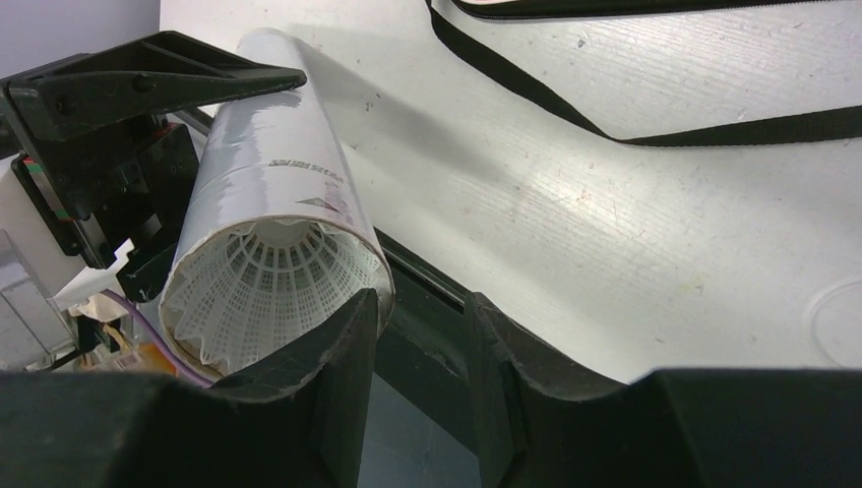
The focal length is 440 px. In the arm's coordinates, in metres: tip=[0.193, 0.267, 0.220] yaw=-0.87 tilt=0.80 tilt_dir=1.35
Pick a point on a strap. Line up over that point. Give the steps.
Strap: at (834, 124)
Where the gripper would land: (579, 202)
Error right in the picture ≈ 0.136 m
Error up in the picture ≈ 0.058 m
Picture right, in the arm's axes = (cos(yaw), sin(yaw)) = (cos(-0.87), sin(-0.87)) = (0.645, -0.764)
Picture up, in the arm's axes = (-sin(yaw), cos(yaw)) = (0.764, 0.645)
Move = error right × picture right + error up × picture up = 0.136 × (0.645, -0.764) + 0.058 × (0.764, 0.645) = (0.132, -0.066) m
Target = tip + move = (0.193, 0.267) + (0.132, -0.066) = (0.325, 0.201) m
Distance to move = √(0.132² + (-0.066)²) = 0.148 m
Lined up before moving (within 0.02 m)? 0.148 ≥ 0.02, so no
